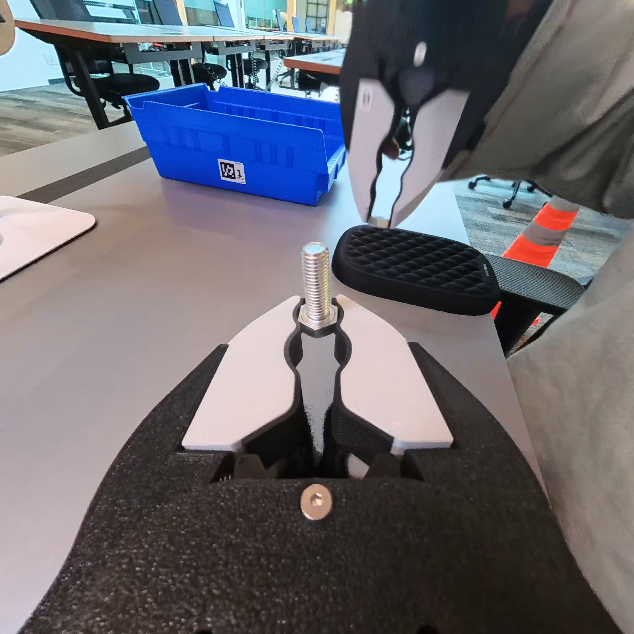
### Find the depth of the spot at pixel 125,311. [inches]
approx. 9.4 inches

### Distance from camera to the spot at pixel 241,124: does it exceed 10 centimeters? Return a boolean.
true

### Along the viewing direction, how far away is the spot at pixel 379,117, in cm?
approx. 17.6 centimeters

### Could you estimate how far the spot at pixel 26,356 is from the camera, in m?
approx. 0.199 meters

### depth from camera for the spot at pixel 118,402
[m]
approx. 0.182 meters

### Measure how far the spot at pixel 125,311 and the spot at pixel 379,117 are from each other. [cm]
approx. 25.5 centimeters

